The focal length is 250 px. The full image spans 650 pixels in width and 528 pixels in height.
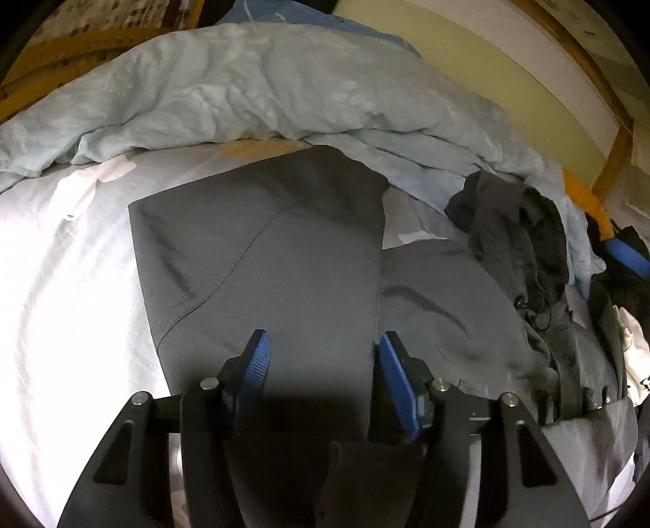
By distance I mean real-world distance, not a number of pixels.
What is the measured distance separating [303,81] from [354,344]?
42.0cm

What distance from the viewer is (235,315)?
125 mm

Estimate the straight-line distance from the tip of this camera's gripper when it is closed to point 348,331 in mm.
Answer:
15

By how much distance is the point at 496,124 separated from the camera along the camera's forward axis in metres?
0.496

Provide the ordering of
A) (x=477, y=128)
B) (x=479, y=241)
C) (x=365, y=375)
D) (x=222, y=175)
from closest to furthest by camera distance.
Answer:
(x=365, y=375)
(x=222, y=175)
(x=479, y=241)
(x=477, y=128)

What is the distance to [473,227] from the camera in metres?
0.264

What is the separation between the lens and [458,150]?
0.422m

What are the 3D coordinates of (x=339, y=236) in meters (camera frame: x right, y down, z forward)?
(0.012, -0.026, 0.185)

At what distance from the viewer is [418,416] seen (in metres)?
0.063

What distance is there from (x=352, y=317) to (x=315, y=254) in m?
0.048

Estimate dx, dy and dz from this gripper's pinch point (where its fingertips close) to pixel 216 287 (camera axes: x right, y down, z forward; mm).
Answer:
(-60, -25, 2)

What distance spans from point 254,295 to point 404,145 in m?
0.409

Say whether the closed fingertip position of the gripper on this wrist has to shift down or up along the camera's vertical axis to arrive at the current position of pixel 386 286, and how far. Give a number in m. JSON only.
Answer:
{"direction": "up", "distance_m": 0.024}

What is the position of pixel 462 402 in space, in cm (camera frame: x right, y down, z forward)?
(4.4, 4.2, 6.3)

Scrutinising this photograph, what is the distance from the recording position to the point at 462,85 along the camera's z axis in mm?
607

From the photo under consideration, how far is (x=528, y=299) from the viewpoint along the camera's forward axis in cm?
25.3

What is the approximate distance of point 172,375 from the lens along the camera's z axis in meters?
0.093

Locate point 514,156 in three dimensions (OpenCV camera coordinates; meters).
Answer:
(0.510, -0.305, 0.468)

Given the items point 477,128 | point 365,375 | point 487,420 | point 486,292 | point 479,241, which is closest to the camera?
point 487,420

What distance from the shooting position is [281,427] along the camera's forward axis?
0.314 feet

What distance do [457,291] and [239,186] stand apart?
20.7cm

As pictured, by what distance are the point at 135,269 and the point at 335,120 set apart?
374 millimetres

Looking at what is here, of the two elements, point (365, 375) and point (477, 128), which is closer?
point (365, 375)

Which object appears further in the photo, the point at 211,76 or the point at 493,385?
the point at 211,76

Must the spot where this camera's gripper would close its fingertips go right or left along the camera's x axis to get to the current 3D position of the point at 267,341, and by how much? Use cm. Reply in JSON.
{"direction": "left", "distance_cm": 2.6}

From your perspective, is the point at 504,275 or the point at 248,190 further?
the point at 504,275

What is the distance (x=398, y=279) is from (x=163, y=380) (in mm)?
171
